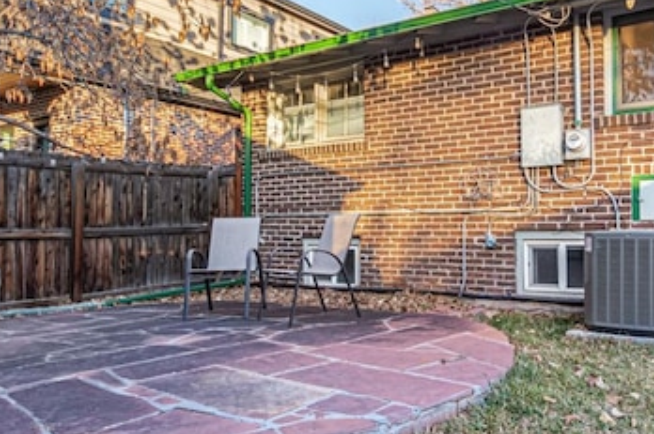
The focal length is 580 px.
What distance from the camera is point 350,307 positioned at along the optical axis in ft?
18.4

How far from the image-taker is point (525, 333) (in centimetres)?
402

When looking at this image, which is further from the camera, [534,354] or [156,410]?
[534,354]

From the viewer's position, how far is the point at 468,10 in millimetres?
5092

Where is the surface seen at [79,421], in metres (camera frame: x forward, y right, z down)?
(2.46, -0.95, 0.81)

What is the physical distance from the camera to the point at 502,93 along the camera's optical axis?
541 cm

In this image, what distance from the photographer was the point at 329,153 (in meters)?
6.87

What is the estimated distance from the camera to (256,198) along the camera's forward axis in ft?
25.3

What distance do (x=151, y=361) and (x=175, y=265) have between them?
3.81 metres

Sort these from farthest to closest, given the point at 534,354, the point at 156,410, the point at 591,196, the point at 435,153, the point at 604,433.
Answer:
the point at 435,153
the point at 591,196
the point at 534,354
the point at 156,410
the point at 604,433

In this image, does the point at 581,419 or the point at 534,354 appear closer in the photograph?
the point at 581,419

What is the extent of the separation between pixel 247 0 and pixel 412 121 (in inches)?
369

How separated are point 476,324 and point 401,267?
193cm

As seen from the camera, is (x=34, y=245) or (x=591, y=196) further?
(x=34, y=245)

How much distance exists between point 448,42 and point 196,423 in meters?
4.71

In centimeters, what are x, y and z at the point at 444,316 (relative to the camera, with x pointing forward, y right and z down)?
(476, 100, 84)

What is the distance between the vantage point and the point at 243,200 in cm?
784

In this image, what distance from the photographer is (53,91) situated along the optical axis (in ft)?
38.3

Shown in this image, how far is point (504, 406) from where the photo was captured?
8.27ft

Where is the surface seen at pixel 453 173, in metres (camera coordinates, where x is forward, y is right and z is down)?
(5.75, 1.31, -0.44)

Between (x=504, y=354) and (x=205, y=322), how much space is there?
2.52m

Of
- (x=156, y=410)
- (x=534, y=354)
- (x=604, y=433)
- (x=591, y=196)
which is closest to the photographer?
(x=604, y=433)

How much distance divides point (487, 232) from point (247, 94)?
12.9 feet
